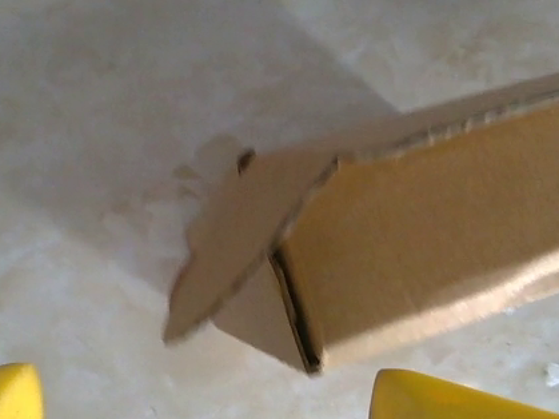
The box at (539, 216), left of the hand or right of it?
right

how much further does the gripper need to advance to be level with the box at (539, 216)
4.2 centimeters

